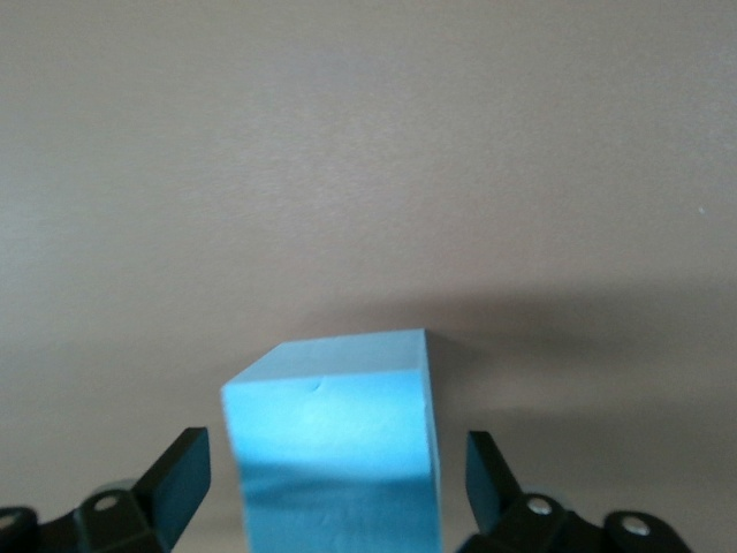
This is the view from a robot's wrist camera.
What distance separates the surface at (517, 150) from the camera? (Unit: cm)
Approximately 17.6 cm.

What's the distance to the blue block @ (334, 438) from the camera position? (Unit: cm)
Approximately 12.8 cm.

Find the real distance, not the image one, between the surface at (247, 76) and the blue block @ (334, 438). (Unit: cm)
Approximately 15.2 cm.

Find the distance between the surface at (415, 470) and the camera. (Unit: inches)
Approximately 5.0 in.

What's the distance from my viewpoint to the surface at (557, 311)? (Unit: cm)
Approximately 17.9 cm.

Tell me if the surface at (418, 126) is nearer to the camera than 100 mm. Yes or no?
No.

